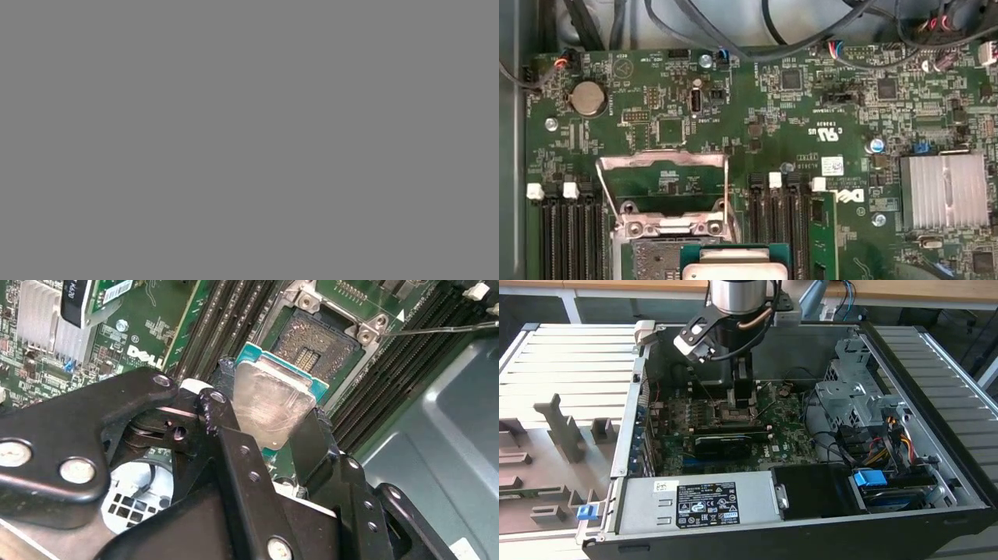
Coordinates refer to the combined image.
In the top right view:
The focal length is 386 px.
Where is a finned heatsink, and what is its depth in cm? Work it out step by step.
Position in the image: (944, 190)
Opposite edges: (902, 195), (987, 190)
Span in pixels = sqrt((987 - 902)^2 + (195 - 190)^2) = 85 px
Real span: about 4.6 cm
Distance = focal length * real span / span in pixels = 386 * 4.6 / 85 = 20.9 cm
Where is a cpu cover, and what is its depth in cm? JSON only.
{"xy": [662, 177], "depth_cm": 23.0}
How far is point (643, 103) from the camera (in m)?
0.233
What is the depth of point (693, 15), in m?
0.185
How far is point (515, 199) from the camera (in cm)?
22.3
